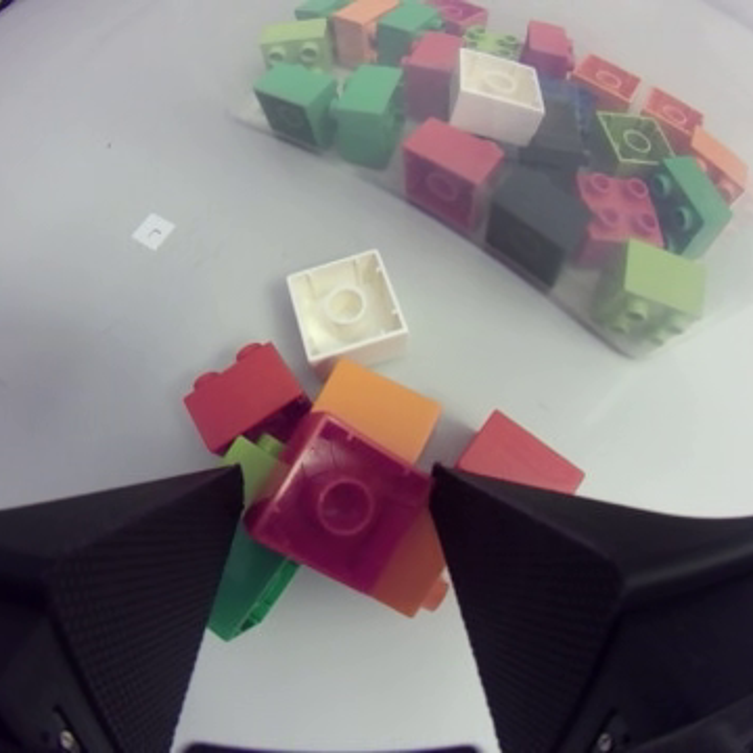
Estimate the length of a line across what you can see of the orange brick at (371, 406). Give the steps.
True span ≈ 3.2 cm
Edges: (325, 383), (430, 436)
Span in pixels = √((430 - 325)² + (436 - 383)²) = 118 px
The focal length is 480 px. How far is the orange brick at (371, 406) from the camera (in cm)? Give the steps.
Depth = focal length · true span / span in pixels = 480 · 3.2 / 118 = 13.0 cm
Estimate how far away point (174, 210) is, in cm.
20.2
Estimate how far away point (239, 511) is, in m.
0.117
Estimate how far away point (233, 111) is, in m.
0.221
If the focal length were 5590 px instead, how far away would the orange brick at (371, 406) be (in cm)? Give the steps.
Depth = focal length · true span / span in pixels = 5590 · 3.2 / 118 = 151.6 cm
